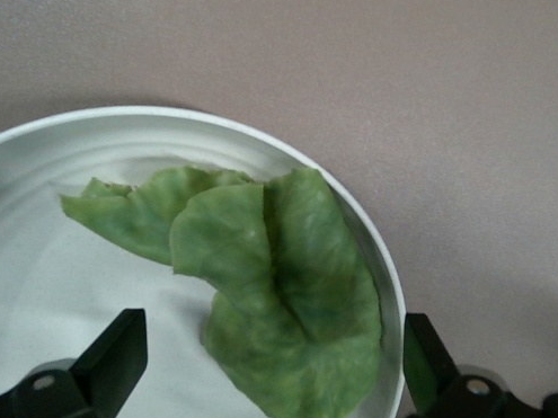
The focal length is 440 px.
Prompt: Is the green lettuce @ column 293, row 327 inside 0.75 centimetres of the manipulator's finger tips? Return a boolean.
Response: false

